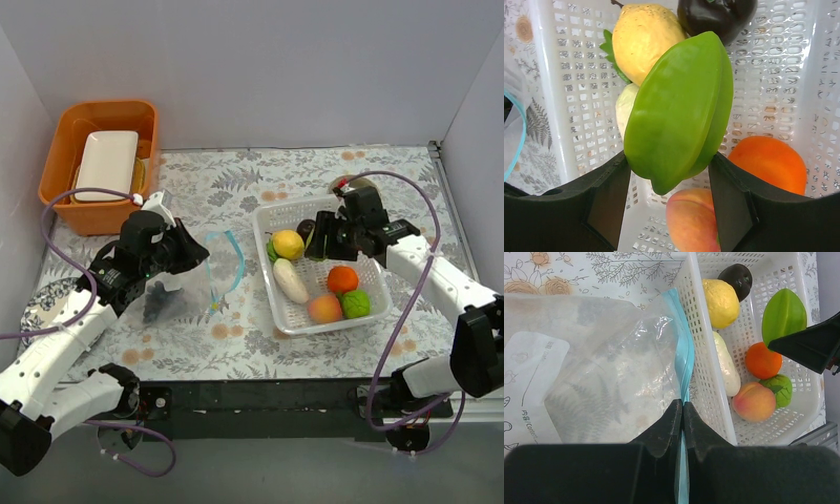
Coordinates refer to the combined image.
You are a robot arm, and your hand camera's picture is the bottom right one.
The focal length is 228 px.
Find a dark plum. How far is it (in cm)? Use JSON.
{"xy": [738, 278], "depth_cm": 38.1}
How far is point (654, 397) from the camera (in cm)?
36.1
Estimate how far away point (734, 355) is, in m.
0.457
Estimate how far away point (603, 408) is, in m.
0.317
